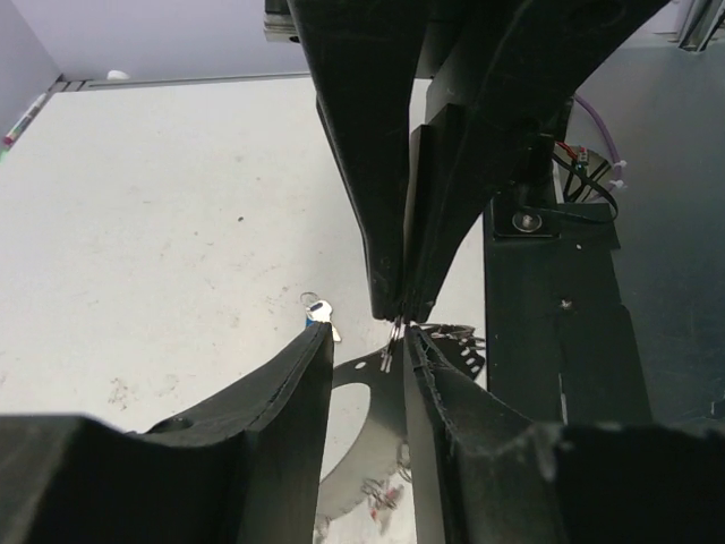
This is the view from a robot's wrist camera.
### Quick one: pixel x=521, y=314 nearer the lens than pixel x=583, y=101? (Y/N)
Y

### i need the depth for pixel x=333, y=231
Estimated at 566 millimetres.

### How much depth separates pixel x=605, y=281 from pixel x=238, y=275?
81 millimetres behind.

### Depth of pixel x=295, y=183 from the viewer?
Somewhere near 625 millimetres.

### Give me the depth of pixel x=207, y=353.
495 millimetres from the camera.

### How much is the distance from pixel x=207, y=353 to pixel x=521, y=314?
It comes to 311 millimetres.

